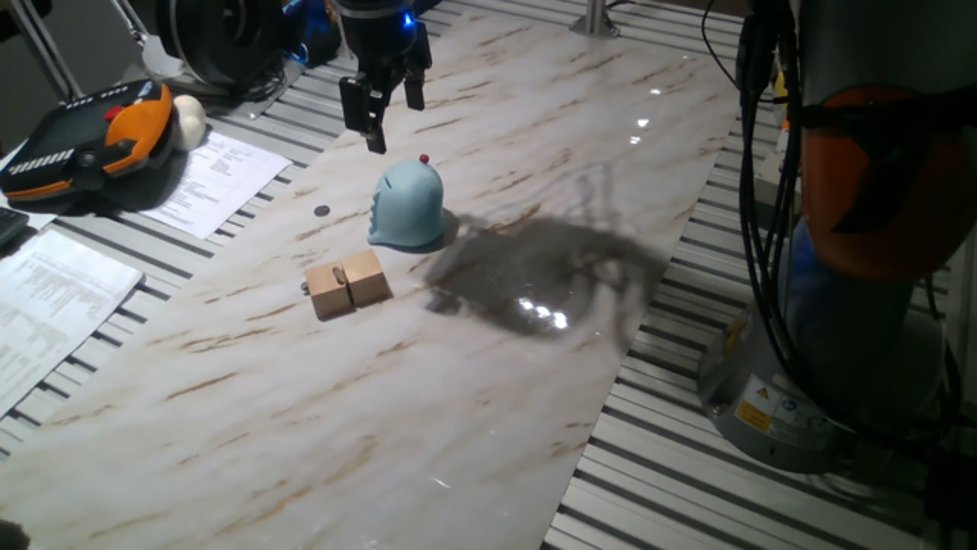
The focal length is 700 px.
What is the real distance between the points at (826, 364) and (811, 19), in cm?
32.6
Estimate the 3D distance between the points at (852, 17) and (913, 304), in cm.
21.6
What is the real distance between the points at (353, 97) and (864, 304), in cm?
51.3
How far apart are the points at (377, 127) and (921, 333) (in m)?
0.579
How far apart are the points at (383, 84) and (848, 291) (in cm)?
49.4
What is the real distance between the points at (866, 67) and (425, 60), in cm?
49.8
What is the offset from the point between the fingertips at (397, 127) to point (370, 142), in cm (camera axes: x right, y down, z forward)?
-2.5, 2.7, -4.5
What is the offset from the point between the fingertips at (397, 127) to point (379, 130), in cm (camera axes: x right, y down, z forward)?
-1.3, 1.5, -5.5
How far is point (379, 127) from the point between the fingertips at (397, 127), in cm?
6.0
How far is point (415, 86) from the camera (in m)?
0.834
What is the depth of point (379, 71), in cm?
74.3
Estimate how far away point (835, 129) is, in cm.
48.7
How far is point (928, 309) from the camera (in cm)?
65.0
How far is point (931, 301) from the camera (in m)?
0.518
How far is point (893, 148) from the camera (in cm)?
46.6
